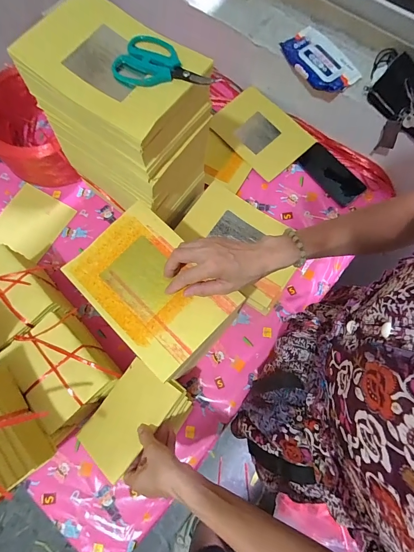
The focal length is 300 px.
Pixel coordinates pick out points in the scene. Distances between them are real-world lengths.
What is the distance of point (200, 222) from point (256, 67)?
43.4cm

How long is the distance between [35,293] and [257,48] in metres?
0.711

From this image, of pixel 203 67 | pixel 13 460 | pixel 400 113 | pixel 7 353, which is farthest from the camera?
pixel 400 113

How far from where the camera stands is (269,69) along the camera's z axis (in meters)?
0.705

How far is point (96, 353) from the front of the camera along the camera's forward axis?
1.790 feet

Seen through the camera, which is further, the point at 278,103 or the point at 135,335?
the point at 278,103

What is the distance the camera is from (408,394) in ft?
0.648

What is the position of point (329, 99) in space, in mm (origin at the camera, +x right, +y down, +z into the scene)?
(265, -382, 655)

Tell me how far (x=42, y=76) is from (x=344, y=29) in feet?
1.987

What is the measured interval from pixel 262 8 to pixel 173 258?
71.3cm

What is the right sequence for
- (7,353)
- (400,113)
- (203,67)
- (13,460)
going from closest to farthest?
(13,460)
(203,67)
(7,353)
(400,113)

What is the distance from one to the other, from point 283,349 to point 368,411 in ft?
0.805

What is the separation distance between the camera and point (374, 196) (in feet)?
2.352

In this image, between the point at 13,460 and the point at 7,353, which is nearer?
the point at 13,460

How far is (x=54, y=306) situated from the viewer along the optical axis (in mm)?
552

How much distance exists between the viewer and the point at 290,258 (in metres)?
0.398

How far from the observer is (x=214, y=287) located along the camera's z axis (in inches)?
16.25

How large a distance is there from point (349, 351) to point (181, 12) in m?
0.895

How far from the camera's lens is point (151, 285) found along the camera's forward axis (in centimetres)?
44.3

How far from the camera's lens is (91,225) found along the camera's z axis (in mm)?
727

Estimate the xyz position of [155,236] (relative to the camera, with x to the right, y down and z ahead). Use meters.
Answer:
(-0.079, -0.061, 0.465)

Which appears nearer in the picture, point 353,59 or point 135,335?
point 135,335

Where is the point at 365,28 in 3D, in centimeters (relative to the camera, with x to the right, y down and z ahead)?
(31.9, -49.8, 60.9)
